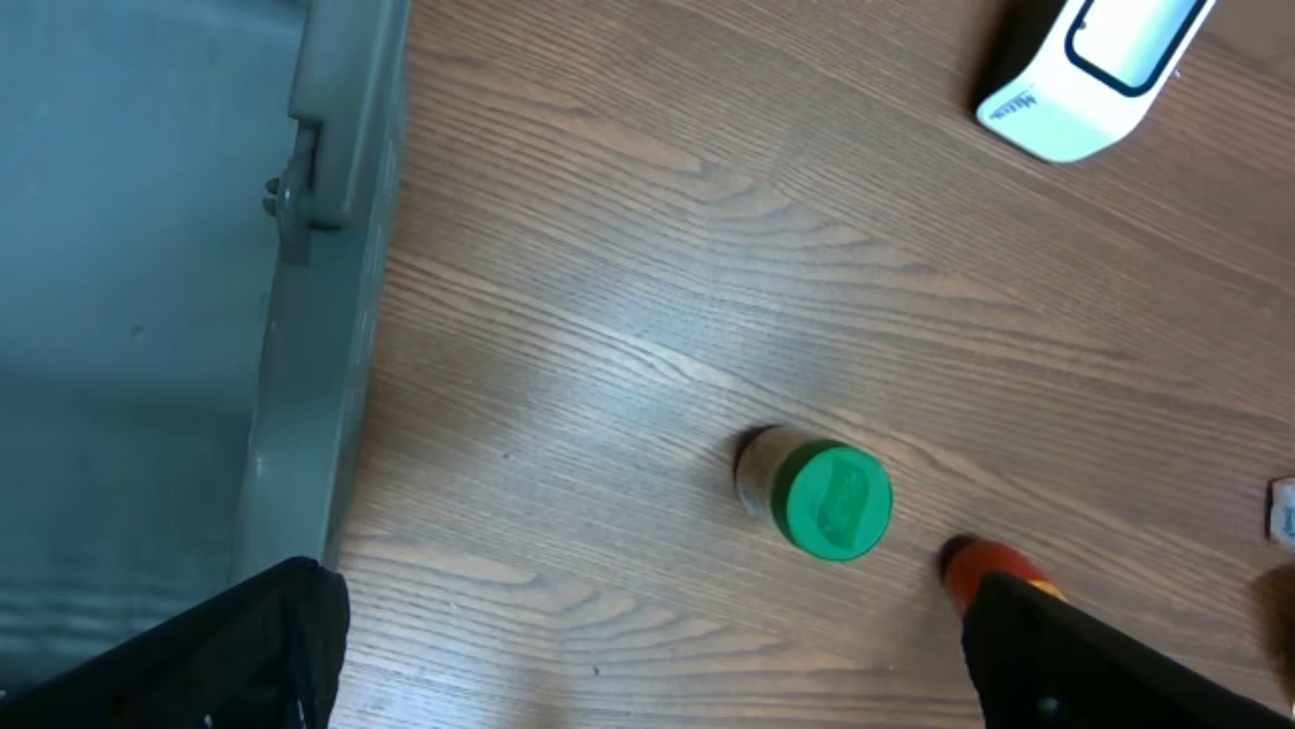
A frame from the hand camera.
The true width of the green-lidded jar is 59 mm.
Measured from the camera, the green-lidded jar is 360 mm away.
